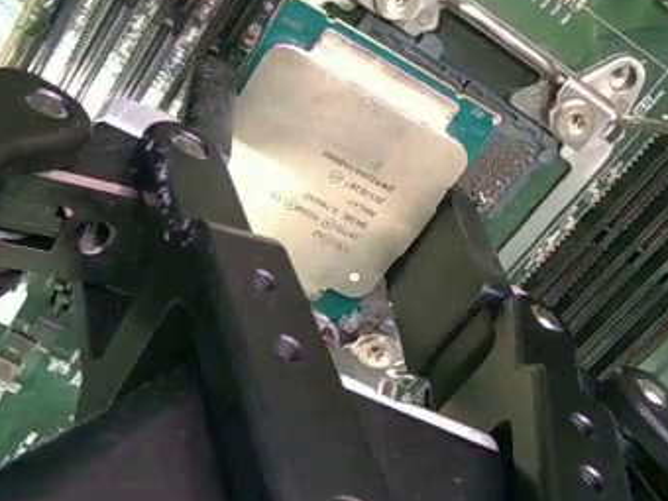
**The spot at (425,28) is it farther from camera than the spot at (195,258)?**
Yes.

**Could you check if the spot at (201,54) is closer to the camera than 0.3 meters?**
Yes.

**How far away from the viewer does the spot at (425,152) sit (metres)? Just the number.**
0.140

**Pick the nearer of the spot at (580,311) and the spot at (399,435).**
spot at (399,435)

**Depth to the spot at (472,146), please. (Unit: metres) Just the number.**
0.145

